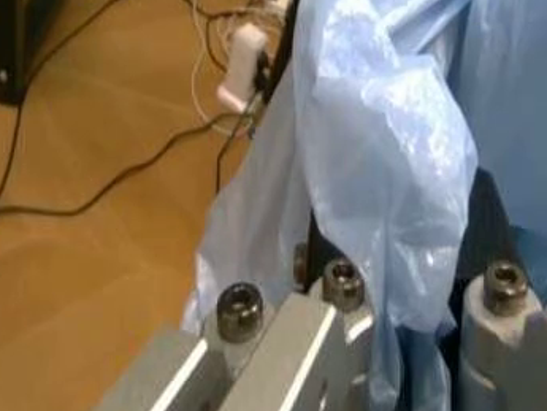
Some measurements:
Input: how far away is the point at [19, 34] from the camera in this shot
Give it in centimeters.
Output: 112 centimeters
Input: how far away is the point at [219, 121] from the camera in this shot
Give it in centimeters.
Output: 135 centimeters
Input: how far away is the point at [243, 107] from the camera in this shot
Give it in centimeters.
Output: 136 centimeters
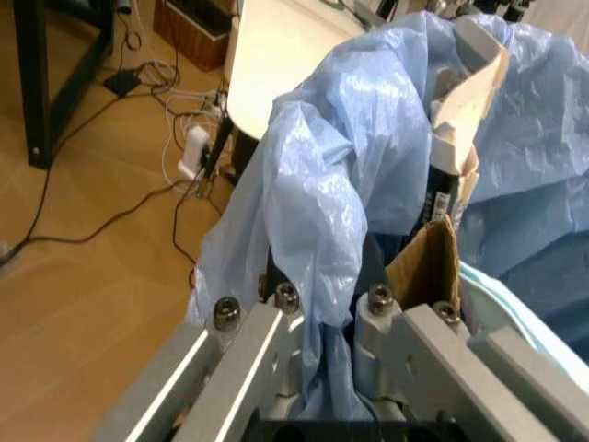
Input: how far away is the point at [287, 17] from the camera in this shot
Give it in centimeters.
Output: 49 centimeters
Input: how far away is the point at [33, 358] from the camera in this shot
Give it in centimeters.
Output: 75 centimeters
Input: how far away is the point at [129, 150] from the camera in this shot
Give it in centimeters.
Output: 124 centimeters
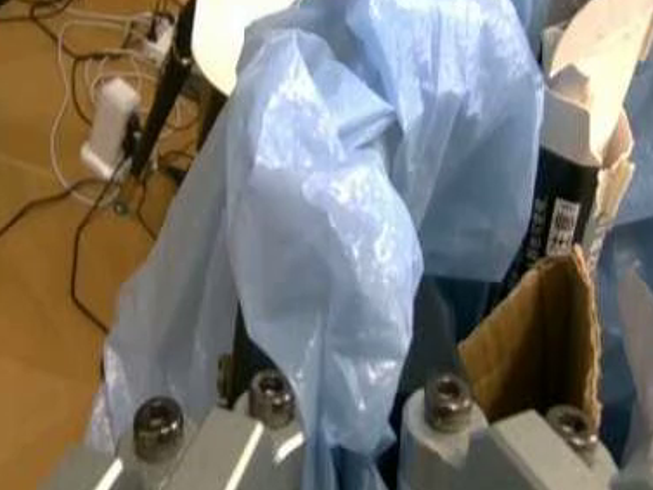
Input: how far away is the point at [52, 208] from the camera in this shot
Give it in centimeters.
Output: 116 centimeters
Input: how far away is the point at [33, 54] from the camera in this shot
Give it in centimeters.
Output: 139 centimeters
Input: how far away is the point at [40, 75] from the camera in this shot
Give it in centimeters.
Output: 136 centimeters
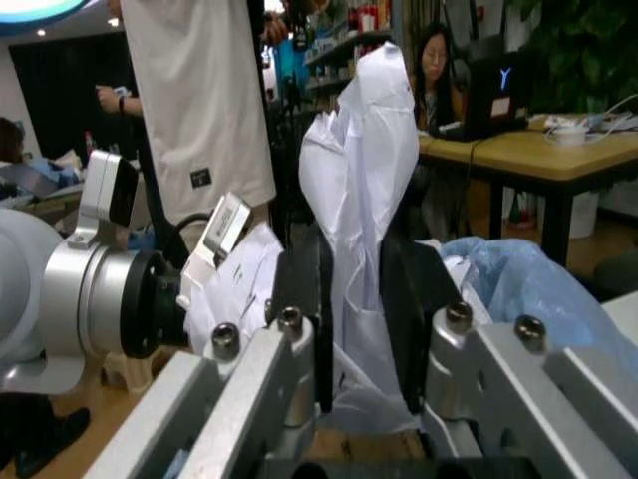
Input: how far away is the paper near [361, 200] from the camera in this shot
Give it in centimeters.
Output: 13 centimeters
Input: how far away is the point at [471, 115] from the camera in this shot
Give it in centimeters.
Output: 136 centimeters
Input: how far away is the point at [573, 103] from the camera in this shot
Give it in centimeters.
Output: 198 centimeters
